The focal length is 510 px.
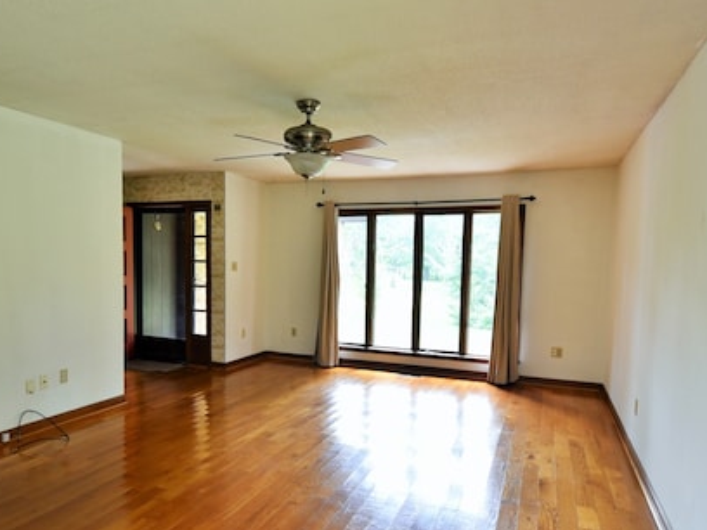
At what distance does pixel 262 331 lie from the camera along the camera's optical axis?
709 centimetres

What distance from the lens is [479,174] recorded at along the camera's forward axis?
20.0 feet

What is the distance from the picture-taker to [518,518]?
109 inches

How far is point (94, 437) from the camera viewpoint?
12.5 feet

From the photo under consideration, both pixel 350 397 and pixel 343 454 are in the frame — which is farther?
pixel 350 397

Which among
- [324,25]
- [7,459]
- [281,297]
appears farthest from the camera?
[281,297]

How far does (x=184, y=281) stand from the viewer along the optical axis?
657cm

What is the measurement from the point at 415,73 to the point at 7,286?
10.5 ft

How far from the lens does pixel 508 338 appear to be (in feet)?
19.0

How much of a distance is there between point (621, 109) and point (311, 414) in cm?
336

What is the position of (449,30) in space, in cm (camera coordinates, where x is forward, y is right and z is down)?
(236, 42, -103)

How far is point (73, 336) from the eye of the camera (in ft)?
13.8

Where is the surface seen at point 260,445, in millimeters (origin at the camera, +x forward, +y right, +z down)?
(3736, -698, 1362)

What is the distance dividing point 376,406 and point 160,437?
2016 mm

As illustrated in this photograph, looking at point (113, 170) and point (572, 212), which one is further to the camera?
point (572, 212)

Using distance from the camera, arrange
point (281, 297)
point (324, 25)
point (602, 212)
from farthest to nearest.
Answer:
point (281, 297), point (602, 212), point (324, 25)

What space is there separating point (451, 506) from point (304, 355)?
4217 mm

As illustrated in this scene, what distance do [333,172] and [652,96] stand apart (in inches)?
142

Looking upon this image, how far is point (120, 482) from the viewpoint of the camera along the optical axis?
306 cm

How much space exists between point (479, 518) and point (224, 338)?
4230 millimetres

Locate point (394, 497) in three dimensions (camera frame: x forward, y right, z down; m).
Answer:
(3.00, 0.24, 1.40)

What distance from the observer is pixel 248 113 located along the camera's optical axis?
3631 millimetres
